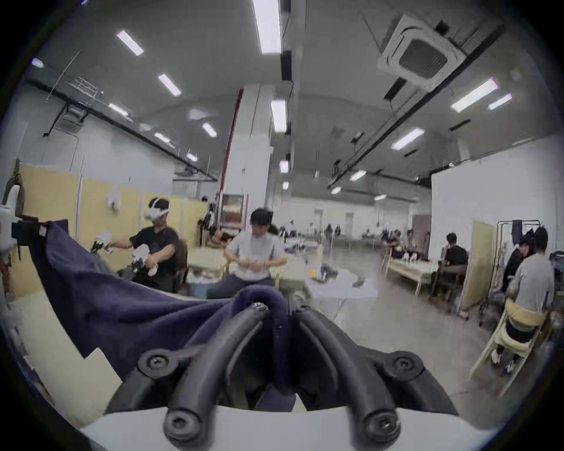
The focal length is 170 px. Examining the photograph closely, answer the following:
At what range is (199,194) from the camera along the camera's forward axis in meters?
9.25

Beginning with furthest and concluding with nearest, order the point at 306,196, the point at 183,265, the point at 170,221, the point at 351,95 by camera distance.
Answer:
the point at 306,196 > the point at 351,95 > the point at 170,221 > the point at 183,265

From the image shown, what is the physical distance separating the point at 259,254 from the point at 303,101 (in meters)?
5.51

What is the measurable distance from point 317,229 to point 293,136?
530.7 centimetres

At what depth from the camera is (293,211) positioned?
931.1cm

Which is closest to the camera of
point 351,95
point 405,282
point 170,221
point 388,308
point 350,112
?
point 388,308

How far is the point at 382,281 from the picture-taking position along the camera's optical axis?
324.3cm

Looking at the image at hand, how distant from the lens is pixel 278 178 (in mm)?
9225

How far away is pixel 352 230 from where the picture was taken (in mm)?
9266

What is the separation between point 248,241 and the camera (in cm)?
167.1

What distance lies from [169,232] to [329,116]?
6399 millimetres

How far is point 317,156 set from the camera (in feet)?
29.69

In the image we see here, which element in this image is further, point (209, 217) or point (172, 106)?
point (172, 106)

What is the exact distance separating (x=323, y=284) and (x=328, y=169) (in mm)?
10070

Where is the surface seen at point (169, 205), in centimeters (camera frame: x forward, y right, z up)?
(139.9, -111.1, 20.6)

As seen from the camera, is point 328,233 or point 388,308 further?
point 328,233

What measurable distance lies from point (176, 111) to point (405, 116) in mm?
7626

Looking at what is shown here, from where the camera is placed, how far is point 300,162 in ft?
31.75

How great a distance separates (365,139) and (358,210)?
4.21m

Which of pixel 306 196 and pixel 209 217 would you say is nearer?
pixel 209 217

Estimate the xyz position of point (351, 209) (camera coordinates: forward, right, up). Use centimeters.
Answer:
(920.0, 402.6, 94.6)

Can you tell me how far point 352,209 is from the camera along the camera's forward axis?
9196mm

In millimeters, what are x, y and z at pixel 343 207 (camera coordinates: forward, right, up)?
(9218, 3550, 1090)
